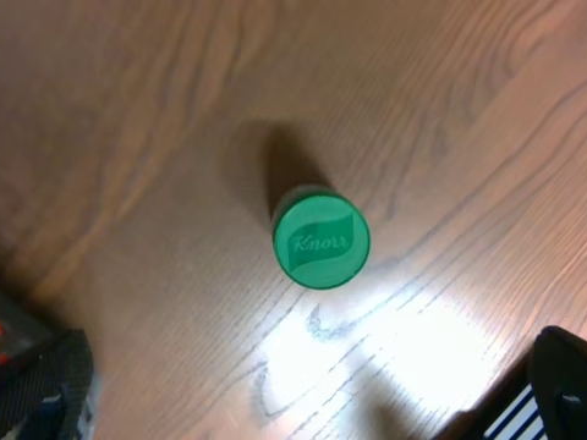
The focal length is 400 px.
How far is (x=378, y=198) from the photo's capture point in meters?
0.35

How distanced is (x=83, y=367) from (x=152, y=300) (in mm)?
270

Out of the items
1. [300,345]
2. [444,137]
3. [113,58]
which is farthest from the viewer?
[300,345]

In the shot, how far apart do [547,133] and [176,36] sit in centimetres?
33.5

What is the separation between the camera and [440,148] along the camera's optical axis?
347 millimetres

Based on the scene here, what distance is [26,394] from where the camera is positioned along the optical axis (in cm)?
7.6

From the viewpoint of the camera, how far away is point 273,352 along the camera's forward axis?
1.219 feet

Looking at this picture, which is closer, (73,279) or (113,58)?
(113,58)

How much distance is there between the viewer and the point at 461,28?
0.33 meters

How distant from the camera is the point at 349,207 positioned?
10.41 inches

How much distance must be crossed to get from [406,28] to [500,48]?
0.286 feet

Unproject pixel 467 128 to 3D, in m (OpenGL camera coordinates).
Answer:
(0.156, 0.082, -0.346)

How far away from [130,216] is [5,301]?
0.12m

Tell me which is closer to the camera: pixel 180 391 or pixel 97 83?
pixel 97 83

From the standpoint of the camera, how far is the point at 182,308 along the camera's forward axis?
359 mm

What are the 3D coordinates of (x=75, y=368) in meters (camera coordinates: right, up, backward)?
(-0.050, -0.034, -0.094)

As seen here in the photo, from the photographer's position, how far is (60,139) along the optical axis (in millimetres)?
328

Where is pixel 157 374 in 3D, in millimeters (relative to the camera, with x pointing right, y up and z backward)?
(-123, -141, -368)

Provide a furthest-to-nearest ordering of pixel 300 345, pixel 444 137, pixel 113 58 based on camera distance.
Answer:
pixel 300 345
pixel 444 137
pixel 113 58

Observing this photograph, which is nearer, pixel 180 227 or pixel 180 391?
pixel 180 227

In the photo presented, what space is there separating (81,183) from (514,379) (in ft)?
1.48

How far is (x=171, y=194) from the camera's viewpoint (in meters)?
0.34

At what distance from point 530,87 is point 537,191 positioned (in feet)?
0.31
